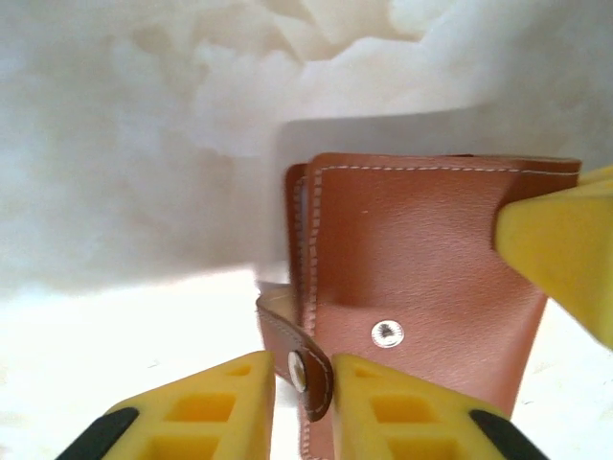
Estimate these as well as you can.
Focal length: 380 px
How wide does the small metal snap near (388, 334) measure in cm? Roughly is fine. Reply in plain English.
The small metal snap near (388, 334) has a width of 1 cm.
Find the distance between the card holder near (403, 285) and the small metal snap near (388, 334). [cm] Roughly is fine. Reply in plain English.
Going straight from the card holder near (403, 285) to the small metal snap near (388, 334) covers 2 cm.
